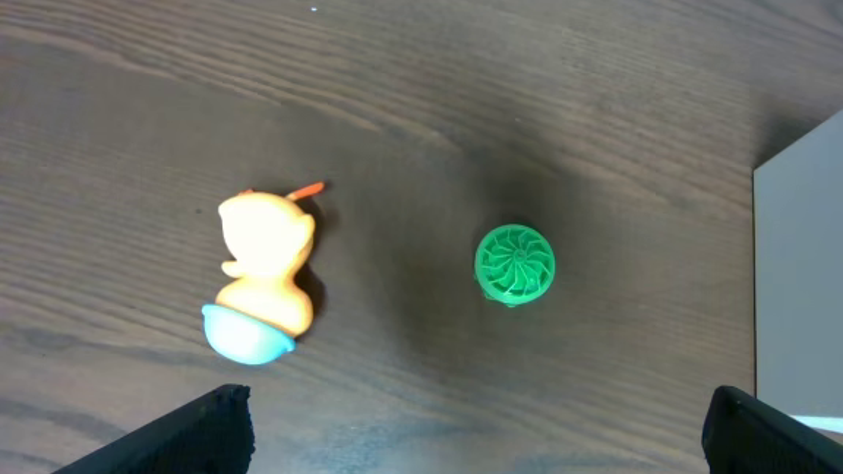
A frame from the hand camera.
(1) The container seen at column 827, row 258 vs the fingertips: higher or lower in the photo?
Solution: higher
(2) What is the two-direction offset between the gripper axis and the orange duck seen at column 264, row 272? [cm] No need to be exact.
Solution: 12 cm to the left, 6 cm down
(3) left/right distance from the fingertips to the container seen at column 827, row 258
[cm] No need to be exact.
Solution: 21 cm to the right
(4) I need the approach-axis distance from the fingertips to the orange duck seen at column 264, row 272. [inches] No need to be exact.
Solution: 7 in
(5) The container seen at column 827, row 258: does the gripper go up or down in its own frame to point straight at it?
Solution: down
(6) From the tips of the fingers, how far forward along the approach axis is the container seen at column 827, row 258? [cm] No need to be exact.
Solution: 18 cm
